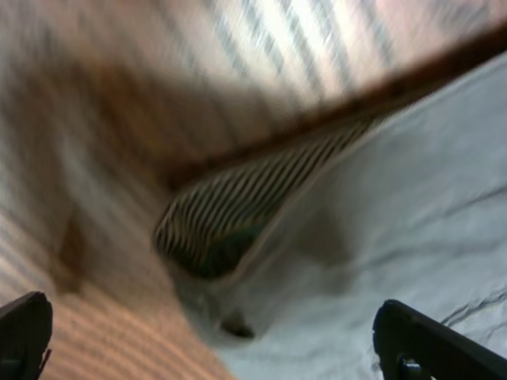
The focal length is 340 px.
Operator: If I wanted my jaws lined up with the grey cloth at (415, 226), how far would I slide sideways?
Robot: 64 mm to the right.
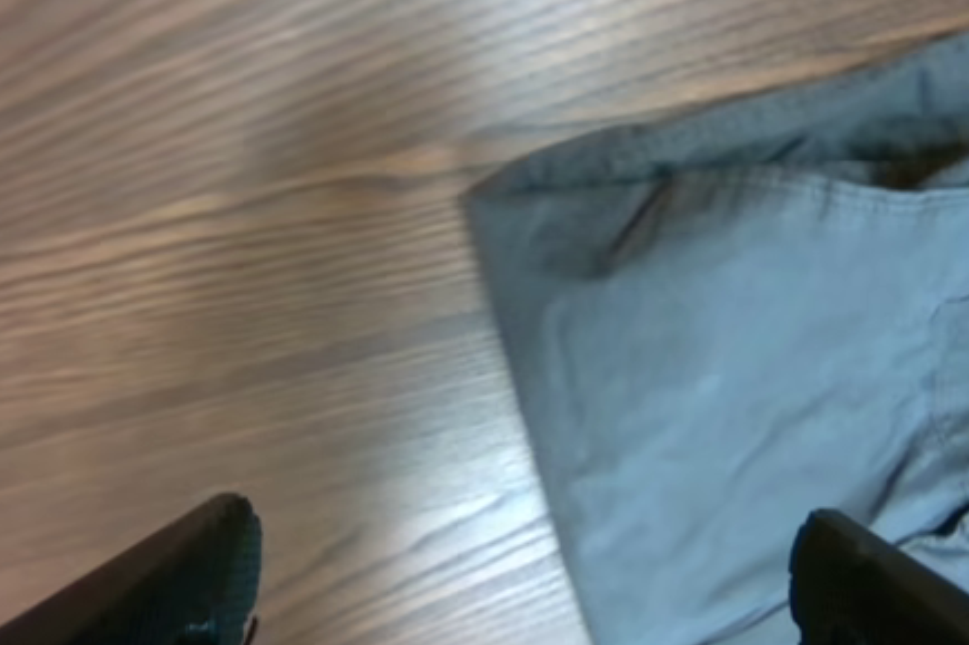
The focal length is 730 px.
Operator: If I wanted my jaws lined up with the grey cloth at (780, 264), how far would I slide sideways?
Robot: 103 mm to the right.
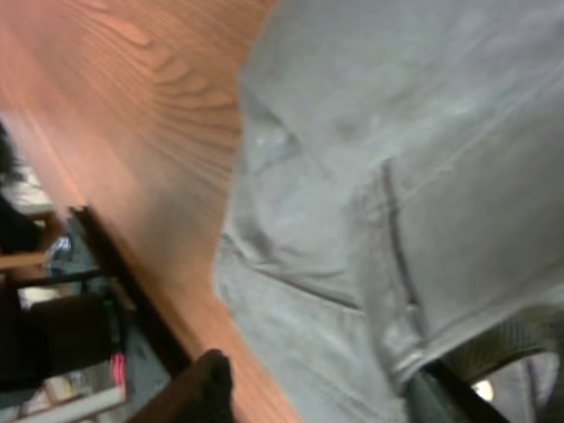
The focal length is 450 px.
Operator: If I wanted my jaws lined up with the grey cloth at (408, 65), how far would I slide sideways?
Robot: 42 mm to the right.
